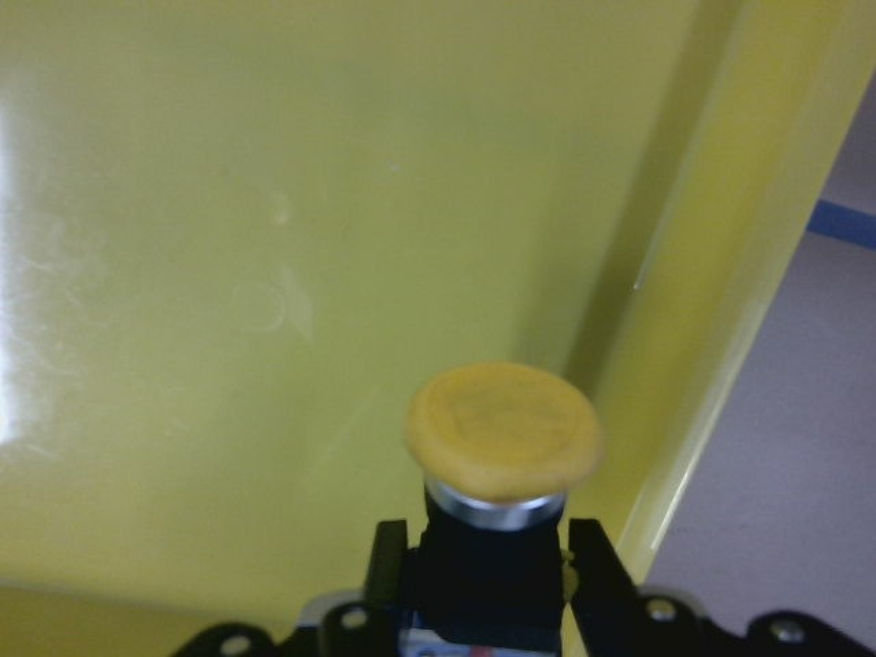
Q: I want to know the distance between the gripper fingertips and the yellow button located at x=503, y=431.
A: Around 5.0 centimetres to the yellow button located at x=503, y=431.
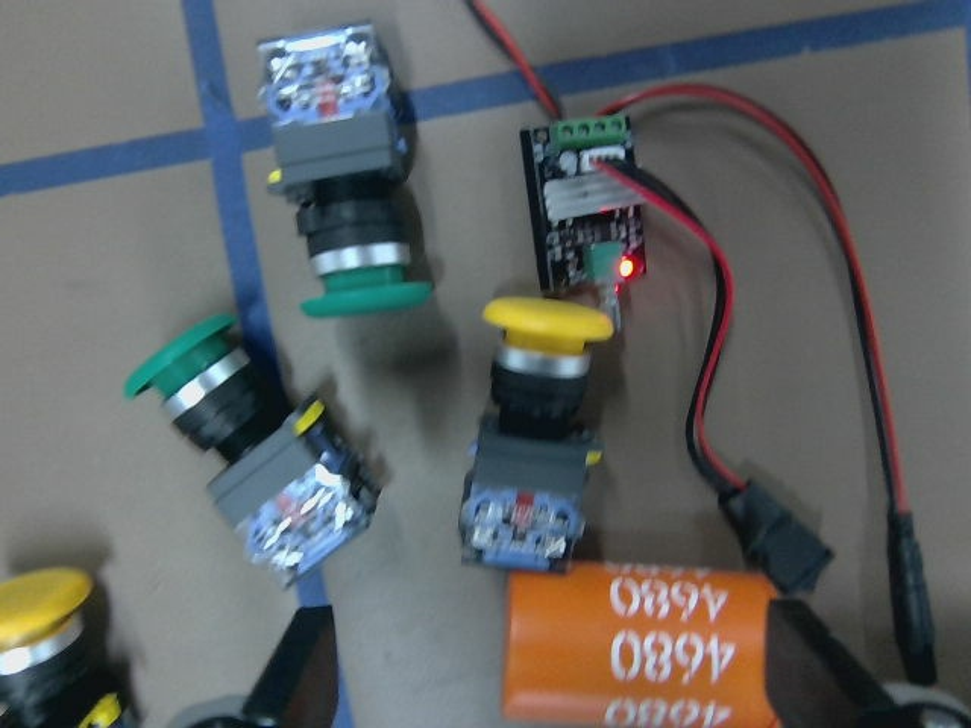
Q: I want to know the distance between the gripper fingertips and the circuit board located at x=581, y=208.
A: Around 11.9 centimetres to the circuit board located at x=581, y=208.
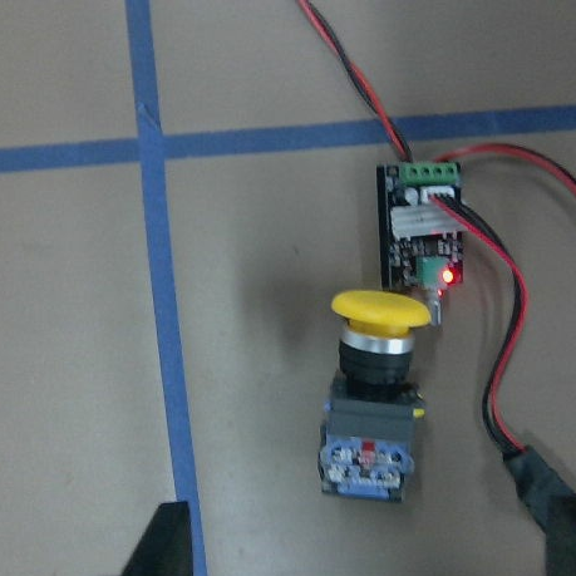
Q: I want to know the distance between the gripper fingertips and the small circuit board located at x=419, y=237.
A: Around 11.9 centimetres to the small circuit board located at x=419, y=237.
